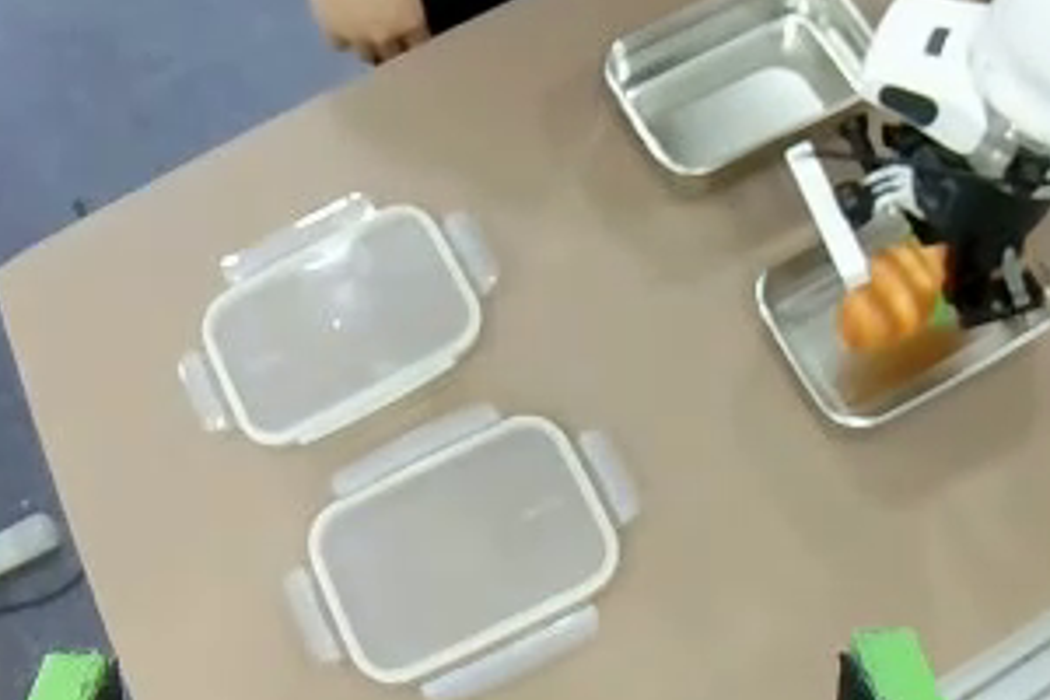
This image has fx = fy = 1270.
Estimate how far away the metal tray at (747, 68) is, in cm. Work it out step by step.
Real span ~ 18.3 cm
Edges: (636, 124), (855, 15)
Span in pixels = sqrt((855 - 636)**2 + (124 - 15)**2) = 245 px
Distance = focal length * real span / span in pixels = 1270 * 18.3 / 245 = 94.9 cm
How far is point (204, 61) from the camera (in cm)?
213.7
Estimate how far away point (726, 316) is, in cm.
85.5
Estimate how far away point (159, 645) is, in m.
0.823
